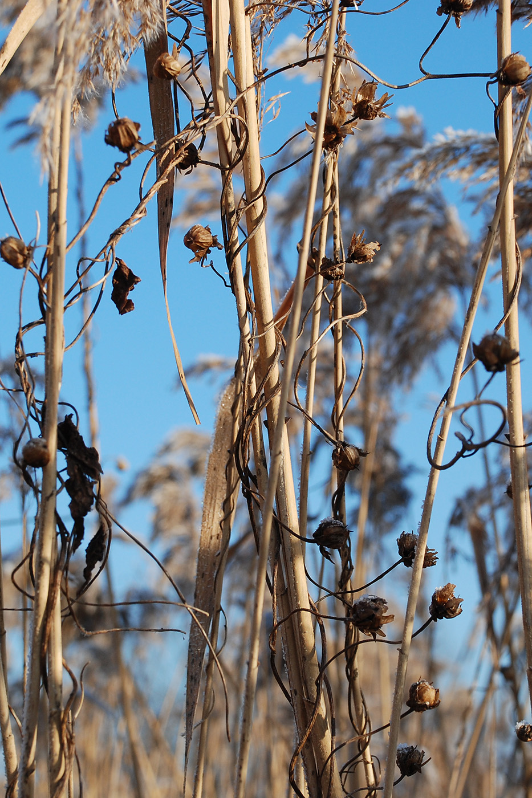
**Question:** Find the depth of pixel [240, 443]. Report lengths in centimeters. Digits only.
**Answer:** 42.2

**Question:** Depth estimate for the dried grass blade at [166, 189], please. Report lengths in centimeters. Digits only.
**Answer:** 44.7

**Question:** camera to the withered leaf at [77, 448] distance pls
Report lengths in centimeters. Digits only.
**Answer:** 39.1

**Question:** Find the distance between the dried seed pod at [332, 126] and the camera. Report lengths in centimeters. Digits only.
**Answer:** 43.3

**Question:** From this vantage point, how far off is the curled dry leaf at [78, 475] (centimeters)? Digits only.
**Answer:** 38.6

